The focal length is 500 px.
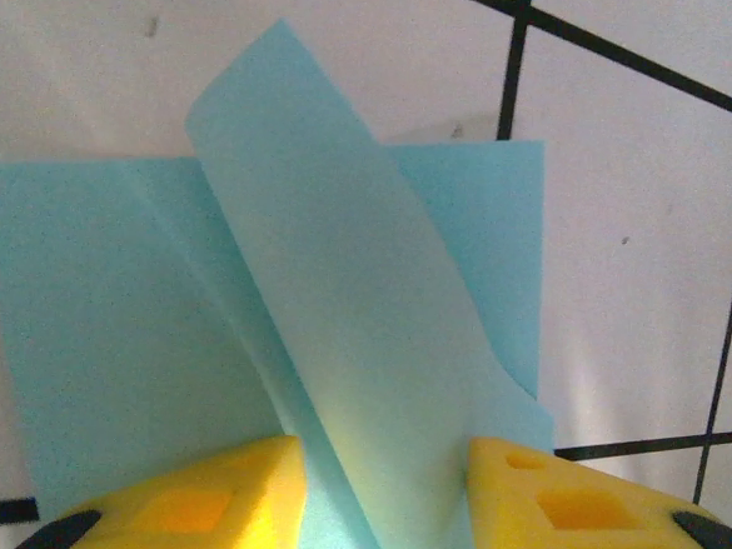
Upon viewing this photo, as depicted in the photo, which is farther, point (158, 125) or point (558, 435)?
point (558, 435)

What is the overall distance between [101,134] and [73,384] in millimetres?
38

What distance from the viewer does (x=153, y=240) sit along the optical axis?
0.08m

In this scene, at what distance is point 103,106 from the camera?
0.07m

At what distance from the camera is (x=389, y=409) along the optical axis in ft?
0.32

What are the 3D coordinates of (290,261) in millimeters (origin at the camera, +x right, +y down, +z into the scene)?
(-13, -2, 86)

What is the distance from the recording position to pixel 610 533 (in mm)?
58

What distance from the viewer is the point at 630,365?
13.3 cm

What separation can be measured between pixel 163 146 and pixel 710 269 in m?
0.15

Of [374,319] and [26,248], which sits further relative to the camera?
[374,319]

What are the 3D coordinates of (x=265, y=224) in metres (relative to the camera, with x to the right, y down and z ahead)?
(-0.017, -0.008, 0.084)

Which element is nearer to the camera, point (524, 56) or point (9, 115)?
point (9, 115)

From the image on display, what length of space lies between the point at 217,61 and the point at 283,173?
0.02 meters

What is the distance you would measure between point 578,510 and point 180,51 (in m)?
0.09

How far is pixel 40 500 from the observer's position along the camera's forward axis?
0.250 feet

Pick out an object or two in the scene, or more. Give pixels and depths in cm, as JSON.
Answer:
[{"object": "table", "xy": [627, 164], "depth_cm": 12.3}]

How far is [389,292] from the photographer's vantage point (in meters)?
0.09

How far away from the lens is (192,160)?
3.11 inches
